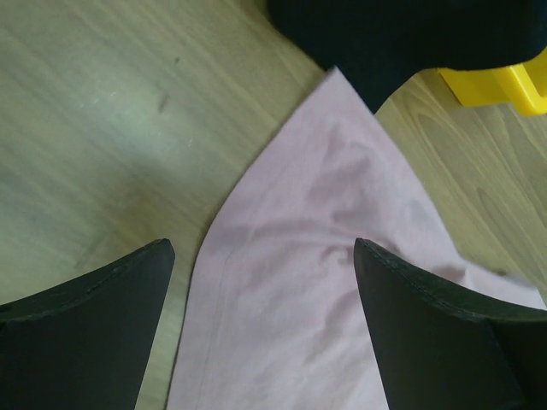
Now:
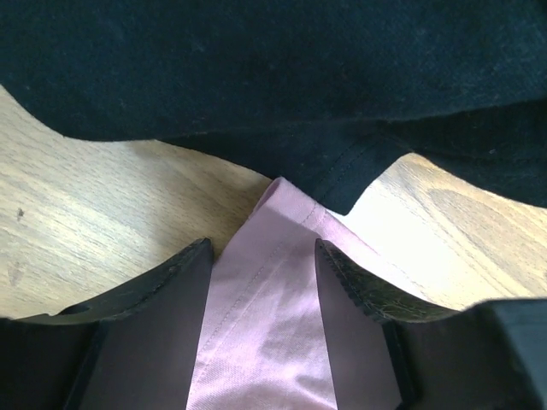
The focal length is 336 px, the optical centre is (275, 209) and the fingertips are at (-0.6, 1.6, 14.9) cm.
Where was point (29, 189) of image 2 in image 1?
[187, 45]
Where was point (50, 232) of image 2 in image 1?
[193, 79]
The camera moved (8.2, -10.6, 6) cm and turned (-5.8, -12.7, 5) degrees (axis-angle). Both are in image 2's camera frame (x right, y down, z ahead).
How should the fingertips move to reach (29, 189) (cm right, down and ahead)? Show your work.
Match in image 1: (187, 45)
Lens distortion: small
Without the rotation = (187, 45) rotated by (5.8, 12.7, -5) degrees = (245, 13)
Disparity in x = 245 − 29 = 216 px
Pixels from centre = 245 − 275 = -30 px
Depth = (focal length × move right − pixels from centre × move ahead) / disparity = (336 × 8.2 − (-30) × 6) / 216 = (2755.2 − (-180)) / 216 = 2935.2 / 216 = 13.6 cm
Right of the camera ≈ -10.1 cm
Down from the camera ≈ -0.9 cm
Offset = (right, down, depth) − fingertips = (-10.1, -0.9, 13.6) − (-0.6, 1.6, 14.9) = (-9.5, -2.5, -1.3) cm
Is that point where the fingertips would close? no
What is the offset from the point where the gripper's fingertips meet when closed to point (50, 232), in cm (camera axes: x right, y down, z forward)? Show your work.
Match in image 1: (193, 79)
Lens distortion: small
Without the rotation = (193, 79) rotated by (5.8, 12.7, -5) degrees = (255, 48)
Disparity in x = 255 − 50 = 205 px
Pixels from centre = 255 − 275 = -20 px
Depth = (focal length × move right − pixels from centre × move ahead) / disparity = (336 × 8.2 − (-20) × 6) / 205 = (2755.2 − (-120)) / 205 = 2875.2 / 205 = 14.0 cm
Right of the camera = (x − centre x) × depth / focal length = (50 − 275) × 14.0 / 336 = -9.4 cm
Down from the camera = (y − centre y) × depth / focal length = (232 − 209) × 14.0 / 336 = 1.0 cm
Offset = (right, down, depth) − fingertips = (-9.4, 1.0, 14.0) − (-0.6, 1.6, 14.9) = (-8.8, -0.6, -0.9) cm
Is that point where the fingertips would close? no
